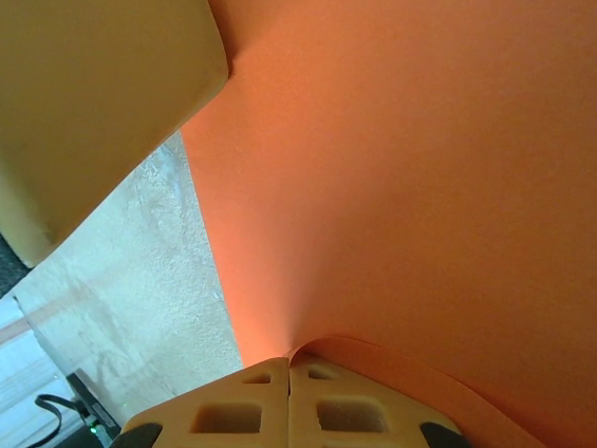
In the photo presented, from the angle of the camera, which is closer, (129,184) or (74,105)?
(74,105)

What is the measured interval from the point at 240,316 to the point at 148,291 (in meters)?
0.058

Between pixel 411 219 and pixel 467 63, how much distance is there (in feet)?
0.067

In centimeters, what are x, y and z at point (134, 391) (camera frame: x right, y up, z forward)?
(-10.2, -10.4, 25.5)

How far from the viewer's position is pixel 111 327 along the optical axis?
21.6 cm

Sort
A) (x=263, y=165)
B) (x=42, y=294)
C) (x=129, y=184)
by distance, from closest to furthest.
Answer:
(x=263, y=165)
(x=129, y=184)
(x=42, y=294)

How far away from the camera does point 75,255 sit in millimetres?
201

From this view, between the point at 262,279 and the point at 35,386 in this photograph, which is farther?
the point at 35,386

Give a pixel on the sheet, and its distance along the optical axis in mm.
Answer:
(429, 174), 50 mm

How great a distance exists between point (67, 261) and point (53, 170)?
0.205 metres

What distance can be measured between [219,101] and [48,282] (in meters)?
0.300

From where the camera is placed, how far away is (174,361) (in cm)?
16.3

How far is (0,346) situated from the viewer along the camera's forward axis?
62.1 centimetres

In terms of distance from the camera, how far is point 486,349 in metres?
0.056

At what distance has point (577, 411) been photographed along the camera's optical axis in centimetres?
5.1

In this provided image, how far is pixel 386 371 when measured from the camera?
72 millimetres

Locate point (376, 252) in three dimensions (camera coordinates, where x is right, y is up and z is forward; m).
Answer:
(0.012, -0.004, 0.062)

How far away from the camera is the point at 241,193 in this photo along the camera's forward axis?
7.9 cm
